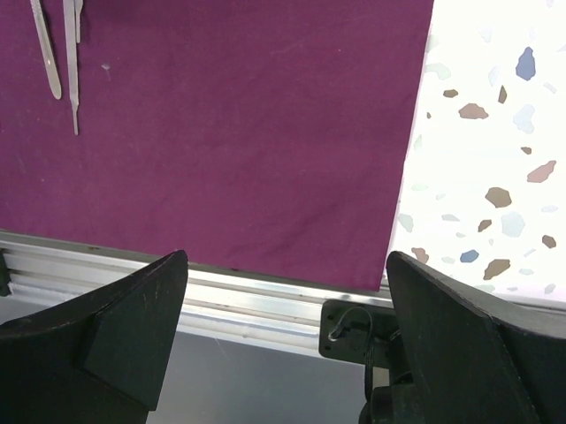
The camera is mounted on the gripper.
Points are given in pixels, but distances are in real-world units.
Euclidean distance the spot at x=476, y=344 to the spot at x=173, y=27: 310 millimetres
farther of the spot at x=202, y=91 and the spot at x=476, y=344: the spot at x=202, y=91
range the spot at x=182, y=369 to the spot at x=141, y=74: 350 millimetres
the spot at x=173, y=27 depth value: 285 millimetres
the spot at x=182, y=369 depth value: 443 millimetres
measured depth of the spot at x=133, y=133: 330 millimetres
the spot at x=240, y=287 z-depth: 373 millimetres
